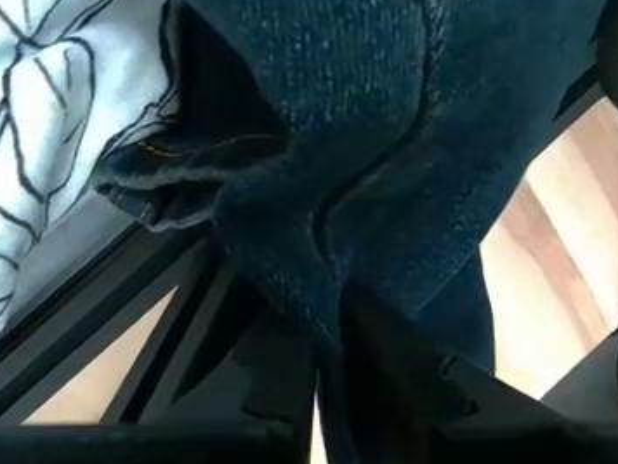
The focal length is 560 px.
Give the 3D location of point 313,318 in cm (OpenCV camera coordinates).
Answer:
(0.1, 1.3, 8.5)

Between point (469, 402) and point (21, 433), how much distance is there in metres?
0.046

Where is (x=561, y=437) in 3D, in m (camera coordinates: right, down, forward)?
(0.017, 0.014, 0.041)

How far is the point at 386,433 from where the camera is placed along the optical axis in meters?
0.078

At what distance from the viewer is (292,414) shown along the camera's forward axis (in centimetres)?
6.1

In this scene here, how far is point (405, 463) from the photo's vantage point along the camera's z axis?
72 millimetres

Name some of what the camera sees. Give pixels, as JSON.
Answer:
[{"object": "hem", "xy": [179, 157]}]

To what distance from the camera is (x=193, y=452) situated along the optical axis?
0.035 m

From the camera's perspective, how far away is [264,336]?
79 millimetres

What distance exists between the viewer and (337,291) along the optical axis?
0.090m

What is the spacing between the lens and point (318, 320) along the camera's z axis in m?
0.085

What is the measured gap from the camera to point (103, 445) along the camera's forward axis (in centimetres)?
3.4
